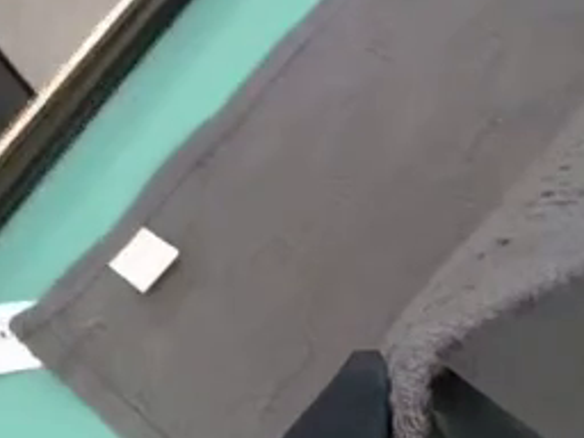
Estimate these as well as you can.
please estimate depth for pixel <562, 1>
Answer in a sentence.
Relative to the camera, pixel <562, 1> sits at a depth of 38.1cm.
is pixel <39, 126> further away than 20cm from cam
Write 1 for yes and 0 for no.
1
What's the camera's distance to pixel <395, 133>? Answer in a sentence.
The camera depth at pixel <395, 133> is 36.6cm.
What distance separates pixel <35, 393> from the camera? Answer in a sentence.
Looking through the camera, pixel <35, 393> is about 35.1cm away.
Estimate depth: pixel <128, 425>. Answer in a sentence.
The camera depth at pixel <128, 425> is 32.8cm.
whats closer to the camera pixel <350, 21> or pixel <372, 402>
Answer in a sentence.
Looking at pixel <350, 21> and pixel <372, 402>, the camera sits closer to pixel <372, 402>.
